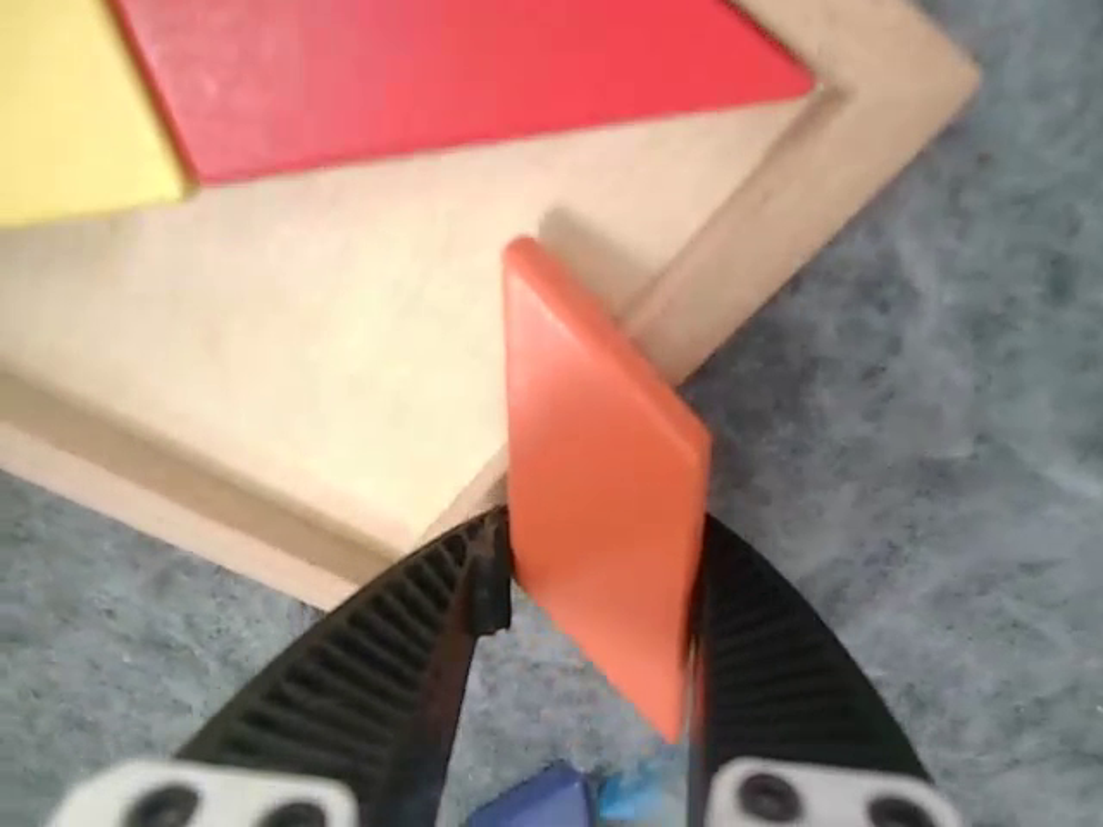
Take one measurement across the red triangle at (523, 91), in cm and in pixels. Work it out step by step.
Real span ≈ 7.0 cm
Edge pixels: (155, 91), (807, 91)
Apparent span = 807 − 155 = 652 px
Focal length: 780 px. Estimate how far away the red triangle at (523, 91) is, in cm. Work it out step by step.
Depth = focal length × real span / apparent span = 780 × 7.0 / 652 = 8.4 cm
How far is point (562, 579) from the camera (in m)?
0.116
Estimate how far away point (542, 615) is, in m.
0.145
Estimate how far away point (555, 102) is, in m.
0.083
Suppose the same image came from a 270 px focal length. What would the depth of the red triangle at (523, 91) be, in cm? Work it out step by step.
Depth = focal length × real span / apparent span = 270 × 7.0 / 652 = 2.9 cm
